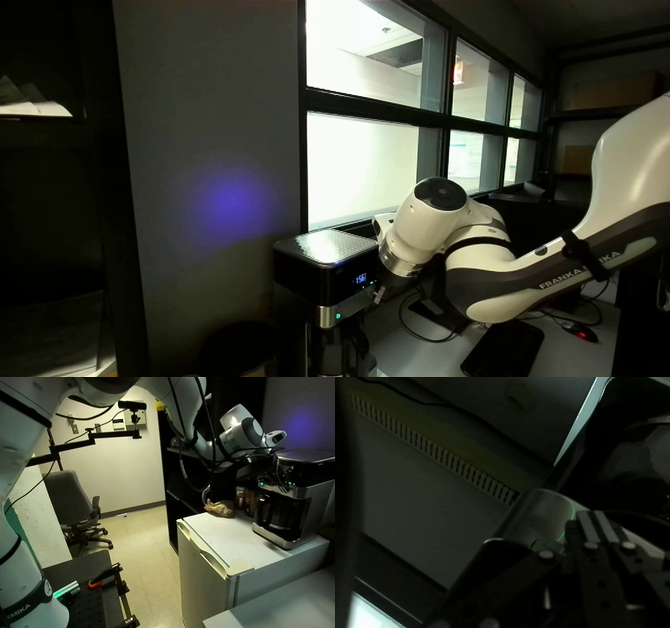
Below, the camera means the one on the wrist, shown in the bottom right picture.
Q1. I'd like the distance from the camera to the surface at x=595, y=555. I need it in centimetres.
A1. 12.1 cm

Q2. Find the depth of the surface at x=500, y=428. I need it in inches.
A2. 28.2 in

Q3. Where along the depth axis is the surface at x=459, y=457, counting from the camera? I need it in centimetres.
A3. 65.5 cm

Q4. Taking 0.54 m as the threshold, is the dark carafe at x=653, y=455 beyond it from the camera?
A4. No

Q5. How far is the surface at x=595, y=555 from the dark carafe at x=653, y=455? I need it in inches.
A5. 7.0 in

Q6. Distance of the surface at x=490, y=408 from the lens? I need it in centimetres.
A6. 69.7 cm

